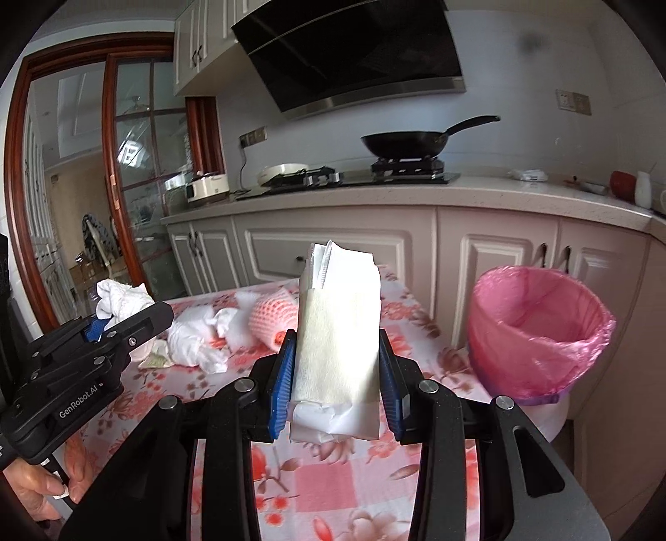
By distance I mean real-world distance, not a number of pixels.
Tell me how far it is between pixel <366, 267> and pixel <381, 243>.
Answer: Approx. 0.534 m
Tell me how far it is between pixel <313, 207> and pixel <228, 331>.
Answer: Approx. 0.427 m
Tell me how far it is between pixel <500, 138> and pixel <358, 477>.
Answer: Approx. 1.142 m
How far into the scene is pixel <228, 331>, counting from the camera?
Answer: Approx. 0.412 m
